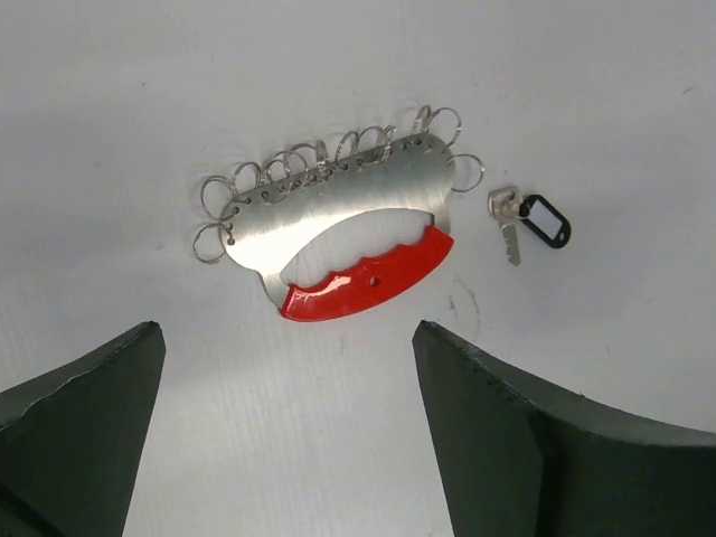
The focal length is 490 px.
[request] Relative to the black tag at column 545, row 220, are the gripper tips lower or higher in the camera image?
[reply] Lower.
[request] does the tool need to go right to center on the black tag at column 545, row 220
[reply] Yes.
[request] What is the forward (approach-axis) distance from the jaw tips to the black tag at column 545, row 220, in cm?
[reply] 15.5 cm.
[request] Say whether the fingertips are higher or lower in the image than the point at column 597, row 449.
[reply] Higher.
